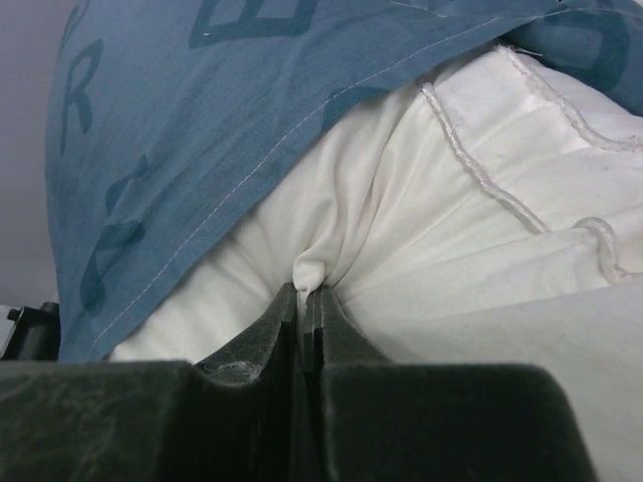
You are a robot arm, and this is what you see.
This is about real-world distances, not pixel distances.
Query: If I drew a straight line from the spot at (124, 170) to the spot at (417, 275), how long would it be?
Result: Roughly 0.122 m in a straight line.
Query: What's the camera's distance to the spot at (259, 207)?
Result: About 0.137 m from the camera.
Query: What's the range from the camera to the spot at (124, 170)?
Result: I'd say 0.159 m.
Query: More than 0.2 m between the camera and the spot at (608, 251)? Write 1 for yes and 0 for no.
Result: 0
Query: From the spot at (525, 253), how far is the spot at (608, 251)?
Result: Estimated: 0.020 m.
